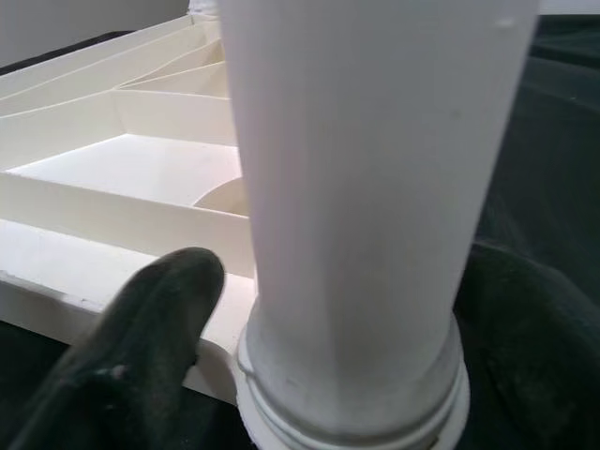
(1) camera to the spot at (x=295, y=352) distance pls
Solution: 67 mm
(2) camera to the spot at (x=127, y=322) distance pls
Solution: 60 mm
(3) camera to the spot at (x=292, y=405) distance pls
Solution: 69 mm
